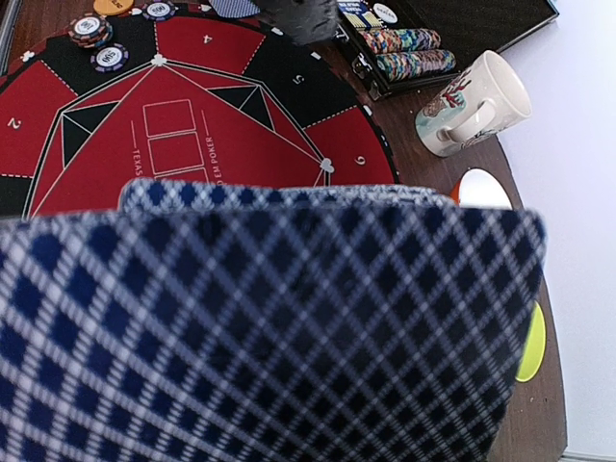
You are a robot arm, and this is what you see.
Query: Report the point-to-point distance between the surface at x=453, y=331 and the surface at x=166, y=25. Reply in plain English.
Result: Close to 39.0 cm.
Query: Guess how far the surface at x=453, y=331 is from the lens. Reply in plain English.
Result: Estimated at 4.2 cm.
Query: How far away does the surface at x=566, y=224 sit from the point where this was shot? Reply in plain English.
Result: Somewhere near 43.7 cm.
Query: If you stretched a string from the surface at x=78, y=35 straight to the surface at x=566, y=224, how long would it be? Reply in plain English.
Result: 71.1 cm or so.
Query: Need to know if the surface at x=567, y=206 is further from the camera than the surface at x=78, y=35. Write 1 for yes and 0 for no.
Result: 1
Query: Estimate the camera's range to the surface at x=166, y=25. Reply in plain English.
Result: I'd say 29.0 cm.
Query: I want to know how far the surface at x=301, y=71 is from the camera. Reply in plain English.
Result: I'd estimate 34.8 cm.
Query: please estimate depth for the surface at x=585, y=160
Reply in plain English.
Result: Close to 38.7 cm.
